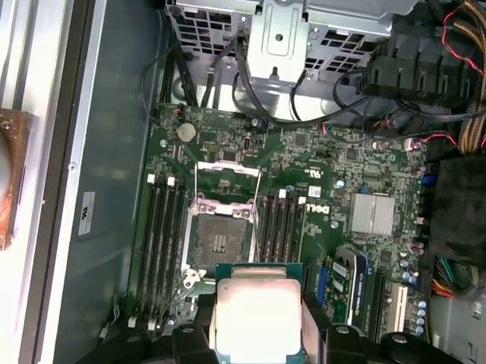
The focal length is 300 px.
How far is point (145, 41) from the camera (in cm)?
27.8
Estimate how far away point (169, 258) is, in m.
0.32
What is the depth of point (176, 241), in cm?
31.9
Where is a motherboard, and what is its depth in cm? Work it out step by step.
Pixel: (238, 189)
Opposite edges: (138, 214), (420, 245)
Span in pixels = √((420 − 138)² + (245 − 214)²) = 284 px
True span ≈ 30.5 cm
Depth = focal length × true span / span in pixels = 300 × 30.5 / 284 = 32.2 cm
